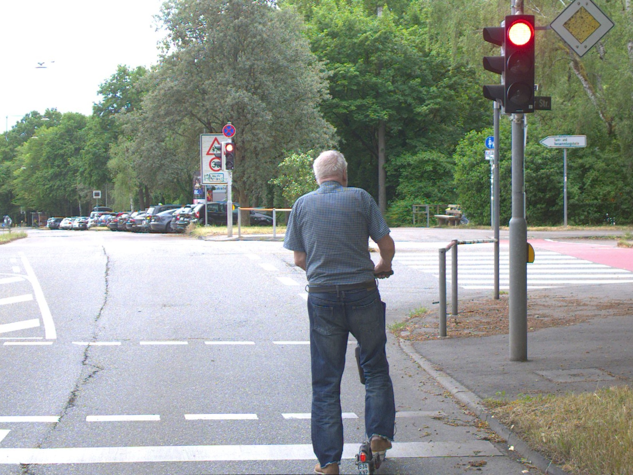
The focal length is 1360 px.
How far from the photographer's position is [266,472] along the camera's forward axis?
779 cm

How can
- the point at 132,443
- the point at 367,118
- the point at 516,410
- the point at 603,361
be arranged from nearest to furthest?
the point at 132,443
the point at 516,410
the point at 603,361
the point at 367,118

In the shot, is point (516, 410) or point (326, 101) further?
point (326, 101)

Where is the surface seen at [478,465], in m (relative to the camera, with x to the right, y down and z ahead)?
(0.97, 1.35, 8.08)

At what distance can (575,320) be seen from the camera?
1674 cm

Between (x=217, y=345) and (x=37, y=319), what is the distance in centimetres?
361

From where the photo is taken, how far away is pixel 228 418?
380 inches

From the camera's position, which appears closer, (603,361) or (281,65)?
(603,361)

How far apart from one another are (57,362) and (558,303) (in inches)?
347

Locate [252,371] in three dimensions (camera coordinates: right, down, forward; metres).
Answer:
(-0.58, 1.21, 12.29)

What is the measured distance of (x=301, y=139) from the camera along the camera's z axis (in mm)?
52986

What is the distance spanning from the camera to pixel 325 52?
62401 mm

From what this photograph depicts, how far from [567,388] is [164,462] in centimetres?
378

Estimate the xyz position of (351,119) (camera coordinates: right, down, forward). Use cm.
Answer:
(162, -549, 6364)

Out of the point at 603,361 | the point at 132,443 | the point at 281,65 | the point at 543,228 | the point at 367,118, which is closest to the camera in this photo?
the point at 132,443

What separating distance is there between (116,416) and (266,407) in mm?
1135

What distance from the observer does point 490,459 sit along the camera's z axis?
8.24 meters

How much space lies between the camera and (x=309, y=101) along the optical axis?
5180cm

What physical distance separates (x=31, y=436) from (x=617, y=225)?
3672 cm

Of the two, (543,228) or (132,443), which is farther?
(543,228)

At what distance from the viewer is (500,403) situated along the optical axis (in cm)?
999

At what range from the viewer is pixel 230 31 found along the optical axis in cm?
5107

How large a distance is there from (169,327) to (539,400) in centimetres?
674
